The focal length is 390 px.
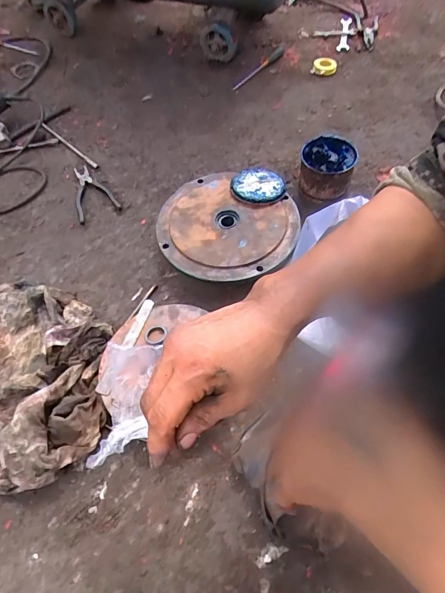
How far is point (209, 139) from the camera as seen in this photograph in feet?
3.311

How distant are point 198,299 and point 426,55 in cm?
98.8

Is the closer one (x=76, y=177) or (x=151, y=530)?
(x=151, y=530)

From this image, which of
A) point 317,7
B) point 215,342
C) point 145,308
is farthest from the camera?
point 317,7

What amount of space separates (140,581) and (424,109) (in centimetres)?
119.0

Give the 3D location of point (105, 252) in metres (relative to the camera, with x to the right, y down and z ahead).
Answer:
(-0.260, -0.097, 0.863)

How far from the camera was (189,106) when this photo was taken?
105.0 cm

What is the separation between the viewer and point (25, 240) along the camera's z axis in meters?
0.923

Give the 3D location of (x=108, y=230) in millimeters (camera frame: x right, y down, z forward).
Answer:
(-263, -152, 892)

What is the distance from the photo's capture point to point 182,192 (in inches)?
33.24

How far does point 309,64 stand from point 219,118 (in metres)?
0.331

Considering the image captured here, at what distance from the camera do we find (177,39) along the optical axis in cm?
114.6

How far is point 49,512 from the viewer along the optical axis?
0.603m

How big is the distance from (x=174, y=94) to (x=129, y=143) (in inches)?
7.28

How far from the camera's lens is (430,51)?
1.102 metres

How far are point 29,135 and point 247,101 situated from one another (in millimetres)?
616

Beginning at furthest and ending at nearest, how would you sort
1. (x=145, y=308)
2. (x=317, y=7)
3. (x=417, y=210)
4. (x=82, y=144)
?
(x=317, y=7), (x=82, y=144), (x=145, y=308), (x=417, y=210)

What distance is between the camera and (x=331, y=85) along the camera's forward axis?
108.0 centimetres

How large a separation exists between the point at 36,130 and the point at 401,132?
973mm

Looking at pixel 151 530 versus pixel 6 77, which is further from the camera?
pixel 6 77

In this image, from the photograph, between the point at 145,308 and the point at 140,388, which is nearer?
the point at 140,388

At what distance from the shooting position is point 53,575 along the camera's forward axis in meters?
0.553

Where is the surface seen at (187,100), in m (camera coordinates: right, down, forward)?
(-0.095, -0.534, 1.050)
